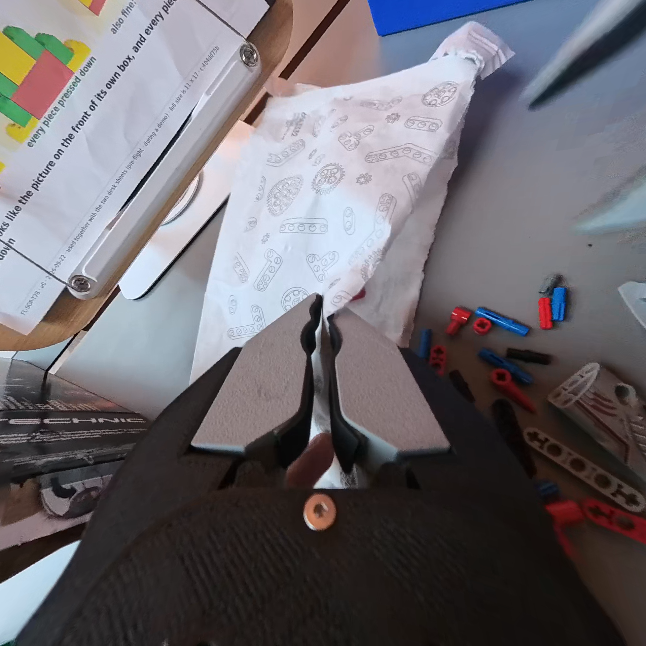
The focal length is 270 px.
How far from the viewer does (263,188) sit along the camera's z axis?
17.9cm

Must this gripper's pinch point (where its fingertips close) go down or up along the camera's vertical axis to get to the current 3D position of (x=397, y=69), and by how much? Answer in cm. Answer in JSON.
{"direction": "up", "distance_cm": 19.7}

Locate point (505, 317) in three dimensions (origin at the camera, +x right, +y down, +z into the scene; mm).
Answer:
(93, -3, 138)

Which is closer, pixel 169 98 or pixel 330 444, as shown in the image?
pixel 330 444

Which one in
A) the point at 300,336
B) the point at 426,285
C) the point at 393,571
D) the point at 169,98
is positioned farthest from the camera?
the point at 169,98

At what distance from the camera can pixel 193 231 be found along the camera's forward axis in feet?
0.902

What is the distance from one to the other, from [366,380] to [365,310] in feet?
0.276

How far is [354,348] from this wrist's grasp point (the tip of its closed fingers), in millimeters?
63

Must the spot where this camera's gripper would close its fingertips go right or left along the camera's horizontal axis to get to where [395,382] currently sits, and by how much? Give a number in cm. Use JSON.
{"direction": "right", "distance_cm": 2.2}

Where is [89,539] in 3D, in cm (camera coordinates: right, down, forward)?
(-4.3, 4.0, 5.0)

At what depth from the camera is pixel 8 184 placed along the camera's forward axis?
16.5 cm

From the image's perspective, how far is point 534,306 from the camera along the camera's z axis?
0.134 m

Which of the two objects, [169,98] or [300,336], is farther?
[169,98]

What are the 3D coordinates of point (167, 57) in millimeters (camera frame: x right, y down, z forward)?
(-101, -173, 176)

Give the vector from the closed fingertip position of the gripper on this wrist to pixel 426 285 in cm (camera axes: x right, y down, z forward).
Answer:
(6.1, -0.7, 0.8)

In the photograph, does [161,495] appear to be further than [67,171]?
No

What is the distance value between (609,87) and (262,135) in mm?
206

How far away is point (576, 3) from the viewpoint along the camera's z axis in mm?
174

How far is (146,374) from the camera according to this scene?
24.2 centimetres

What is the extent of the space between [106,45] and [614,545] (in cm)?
35.4

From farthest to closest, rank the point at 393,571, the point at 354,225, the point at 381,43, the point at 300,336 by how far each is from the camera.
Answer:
the point at 381,43
the point at 354,225
the point at 300,336
the point at 393,571

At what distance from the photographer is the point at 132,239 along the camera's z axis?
0.614 ft

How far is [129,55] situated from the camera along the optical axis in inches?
6.69

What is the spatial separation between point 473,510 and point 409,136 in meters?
0.161

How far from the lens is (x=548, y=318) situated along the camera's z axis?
0.415 ft

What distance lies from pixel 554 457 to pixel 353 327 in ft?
0.325

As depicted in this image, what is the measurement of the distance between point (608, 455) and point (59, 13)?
13.95 inches
